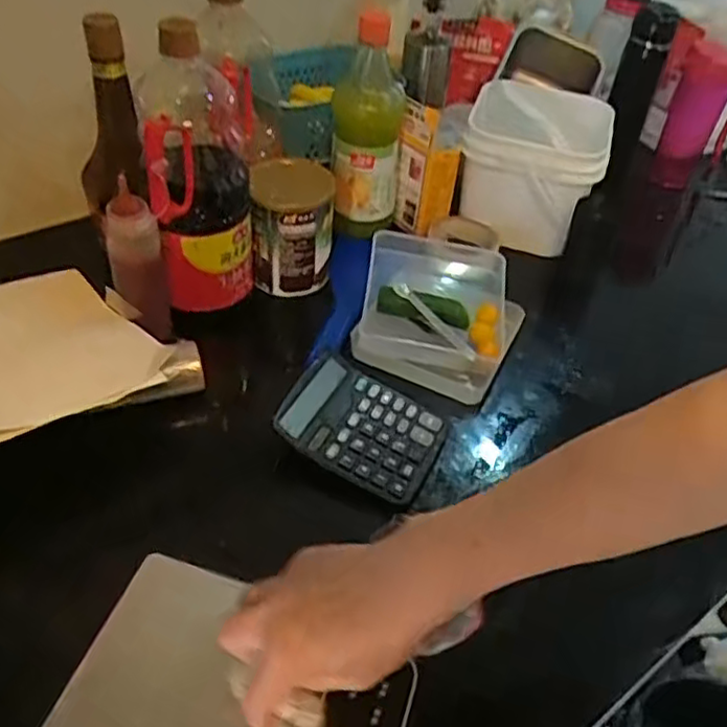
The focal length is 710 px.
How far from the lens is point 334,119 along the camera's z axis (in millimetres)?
864

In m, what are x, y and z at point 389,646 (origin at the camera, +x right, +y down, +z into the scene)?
(0.014, 0.151, 0.374)

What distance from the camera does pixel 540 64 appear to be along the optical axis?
1189 mm

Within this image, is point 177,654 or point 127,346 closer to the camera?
point 177,654

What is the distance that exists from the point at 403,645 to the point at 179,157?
0.510 meters

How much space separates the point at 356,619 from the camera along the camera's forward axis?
365mm

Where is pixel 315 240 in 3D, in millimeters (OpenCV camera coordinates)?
(-53, -137, 790)

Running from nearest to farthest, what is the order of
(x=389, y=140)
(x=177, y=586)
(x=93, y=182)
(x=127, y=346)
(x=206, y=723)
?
(x=206, y=723), (x=177, y=586), (x=127, y=346), (x=93, y=182), (x=389, y=140)

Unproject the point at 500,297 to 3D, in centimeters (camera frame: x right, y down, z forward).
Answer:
(15.5, -7.4, 79.9)

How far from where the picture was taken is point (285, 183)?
2.595ft

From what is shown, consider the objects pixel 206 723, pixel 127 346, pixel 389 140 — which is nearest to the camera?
pixel 206 723

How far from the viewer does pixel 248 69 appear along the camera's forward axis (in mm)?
778

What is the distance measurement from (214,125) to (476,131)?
12.94 inches

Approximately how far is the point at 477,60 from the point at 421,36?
0.191m

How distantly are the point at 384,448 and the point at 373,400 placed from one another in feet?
0.171

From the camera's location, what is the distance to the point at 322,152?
3.021ft

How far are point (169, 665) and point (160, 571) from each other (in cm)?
6.6

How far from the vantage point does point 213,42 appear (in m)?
0.748

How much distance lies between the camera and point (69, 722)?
0.425 m

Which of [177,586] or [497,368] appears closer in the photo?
[177,586]

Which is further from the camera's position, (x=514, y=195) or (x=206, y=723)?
(x=514, y=195)

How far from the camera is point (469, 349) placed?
748mm

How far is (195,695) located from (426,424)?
327 millimetres
